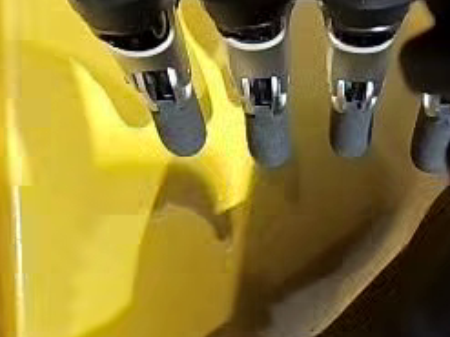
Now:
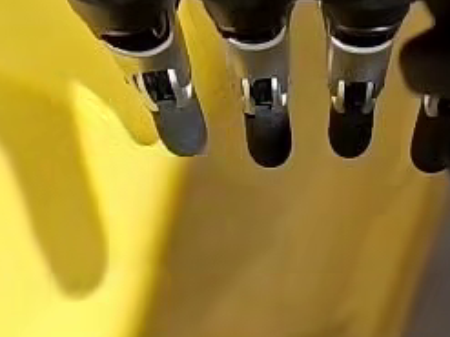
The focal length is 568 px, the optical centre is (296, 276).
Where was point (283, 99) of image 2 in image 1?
on the gripper
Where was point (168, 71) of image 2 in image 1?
on the gripper
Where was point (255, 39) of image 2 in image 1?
on the gripper
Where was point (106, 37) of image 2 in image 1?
on the gripper
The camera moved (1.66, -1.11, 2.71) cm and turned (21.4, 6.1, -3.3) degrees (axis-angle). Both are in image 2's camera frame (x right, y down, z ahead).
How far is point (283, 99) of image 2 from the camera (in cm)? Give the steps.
In image 1: it moves with the camera, so can't triangulate
Depth by eye ≈ 15.2 cm
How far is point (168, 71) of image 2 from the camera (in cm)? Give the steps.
In image 1: it moves with the camera, so can't triangulate
Depth by eye ≈ 12.5 cm
